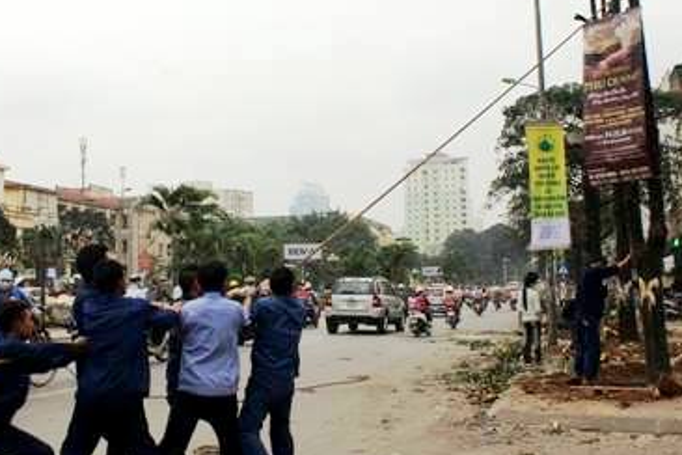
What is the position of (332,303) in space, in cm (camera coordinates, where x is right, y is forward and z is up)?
(-29, 3165, -236)

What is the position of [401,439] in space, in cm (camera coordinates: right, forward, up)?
(58, 1004, -207)

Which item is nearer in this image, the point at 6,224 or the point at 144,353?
the point at 144,353

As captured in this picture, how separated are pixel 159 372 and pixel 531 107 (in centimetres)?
2705

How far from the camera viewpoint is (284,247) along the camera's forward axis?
74.0 meters

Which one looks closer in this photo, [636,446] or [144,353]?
[144,353]

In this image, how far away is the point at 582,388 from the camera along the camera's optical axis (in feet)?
40.6

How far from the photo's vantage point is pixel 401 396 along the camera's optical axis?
13944 millimetres

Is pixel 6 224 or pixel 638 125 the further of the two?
pixel 6 224

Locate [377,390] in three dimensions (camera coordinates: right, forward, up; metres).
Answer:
(0.51, 14.65, -2.34)

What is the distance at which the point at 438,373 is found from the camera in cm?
1737

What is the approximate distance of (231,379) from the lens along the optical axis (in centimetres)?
693

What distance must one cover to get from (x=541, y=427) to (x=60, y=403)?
5.91 metres

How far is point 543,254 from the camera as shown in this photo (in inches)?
929

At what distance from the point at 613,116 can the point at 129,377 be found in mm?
8019

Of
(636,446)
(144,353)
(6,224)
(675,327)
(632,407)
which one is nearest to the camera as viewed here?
(144,353)

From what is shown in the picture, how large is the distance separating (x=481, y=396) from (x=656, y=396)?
7.86 ft

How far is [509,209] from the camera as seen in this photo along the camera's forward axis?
42021 mm

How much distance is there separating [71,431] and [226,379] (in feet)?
3.60

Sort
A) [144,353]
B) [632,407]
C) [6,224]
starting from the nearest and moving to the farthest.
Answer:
[144,353], [632,407], [6,224]

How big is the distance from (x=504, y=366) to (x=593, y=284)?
479 centimetres

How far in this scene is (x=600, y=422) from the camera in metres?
10.3

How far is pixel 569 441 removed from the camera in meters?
9.79
